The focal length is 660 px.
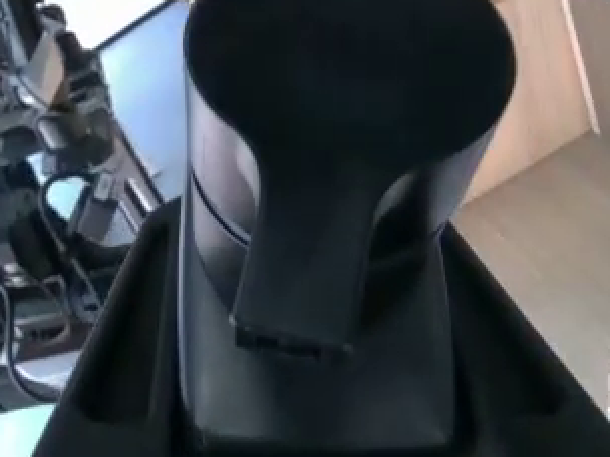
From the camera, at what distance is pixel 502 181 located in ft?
3.098

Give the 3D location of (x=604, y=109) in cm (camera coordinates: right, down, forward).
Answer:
(38.8, -15.5, 90.9)

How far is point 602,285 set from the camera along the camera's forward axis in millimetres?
773

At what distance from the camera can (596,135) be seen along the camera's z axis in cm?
93.0

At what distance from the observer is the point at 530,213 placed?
908mm

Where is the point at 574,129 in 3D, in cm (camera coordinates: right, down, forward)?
(35.9, -13.3, 93.1)

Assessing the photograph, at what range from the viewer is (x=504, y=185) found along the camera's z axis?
949 millimetres

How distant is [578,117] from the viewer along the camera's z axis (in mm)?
923

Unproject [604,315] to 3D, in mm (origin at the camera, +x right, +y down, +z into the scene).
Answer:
(321, 95, 744)

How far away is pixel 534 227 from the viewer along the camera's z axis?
0.886 metres

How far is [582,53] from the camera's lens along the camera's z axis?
0.858 metres

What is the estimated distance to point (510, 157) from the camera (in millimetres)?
927
